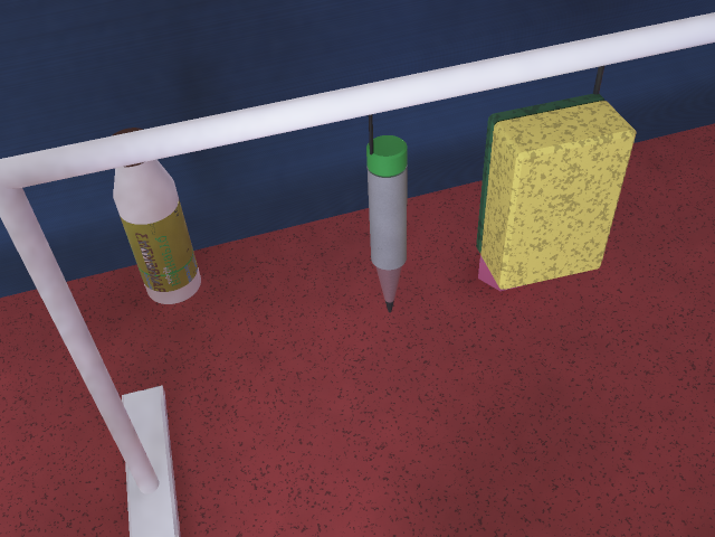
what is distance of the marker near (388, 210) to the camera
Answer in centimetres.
35.5 cm.
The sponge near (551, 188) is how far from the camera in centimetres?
33.6 cm.
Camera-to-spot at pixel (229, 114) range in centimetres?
30.2 cm.
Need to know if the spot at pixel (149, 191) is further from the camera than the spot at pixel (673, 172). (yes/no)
No.
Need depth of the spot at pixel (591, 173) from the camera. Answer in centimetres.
33.7 cm.
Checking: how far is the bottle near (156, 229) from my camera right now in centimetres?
54.2 cm.
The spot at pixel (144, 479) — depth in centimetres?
45.1 cm.
